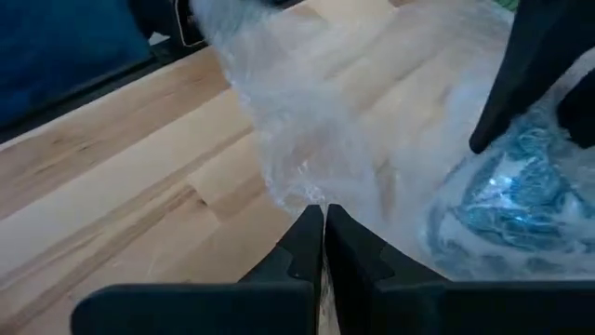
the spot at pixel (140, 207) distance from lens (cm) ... 19.6
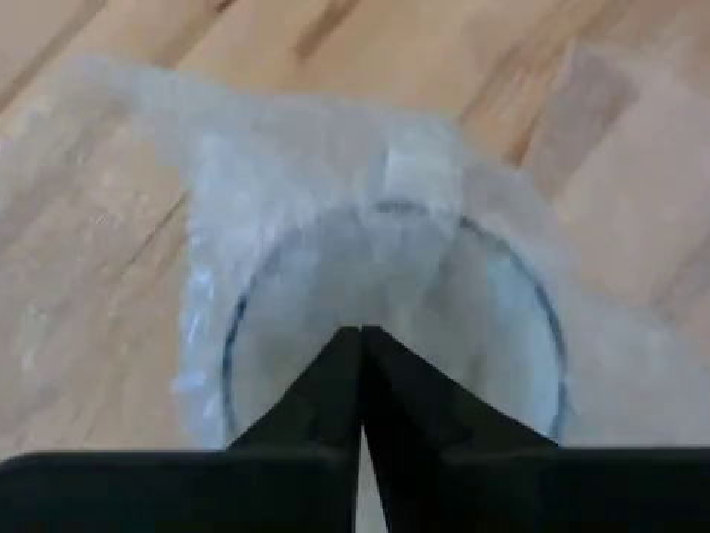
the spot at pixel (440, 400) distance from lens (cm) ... 7.1
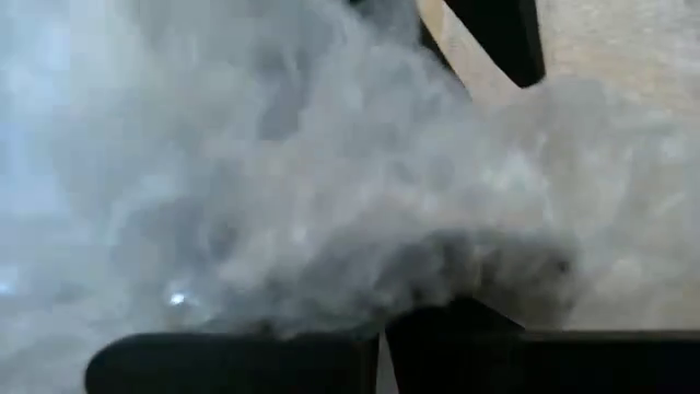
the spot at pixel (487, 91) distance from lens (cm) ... 20.6
